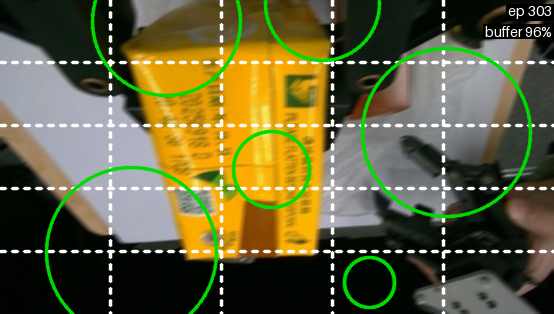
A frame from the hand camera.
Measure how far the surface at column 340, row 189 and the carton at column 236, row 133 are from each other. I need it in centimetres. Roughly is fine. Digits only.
17
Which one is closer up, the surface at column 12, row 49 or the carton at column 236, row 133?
carton at column 236, row 133
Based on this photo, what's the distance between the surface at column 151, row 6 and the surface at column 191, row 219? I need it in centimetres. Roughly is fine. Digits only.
23
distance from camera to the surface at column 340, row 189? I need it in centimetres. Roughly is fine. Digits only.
22
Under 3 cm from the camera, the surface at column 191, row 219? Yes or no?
No
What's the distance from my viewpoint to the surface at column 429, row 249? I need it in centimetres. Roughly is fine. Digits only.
26
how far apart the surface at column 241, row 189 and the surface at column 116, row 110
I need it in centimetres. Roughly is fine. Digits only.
30
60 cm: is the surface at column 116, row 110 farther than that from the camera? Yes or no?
No
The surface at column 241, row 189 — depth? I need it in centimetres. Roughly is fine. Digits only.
7
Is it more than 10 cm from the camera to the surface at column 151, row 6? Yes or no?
Yes
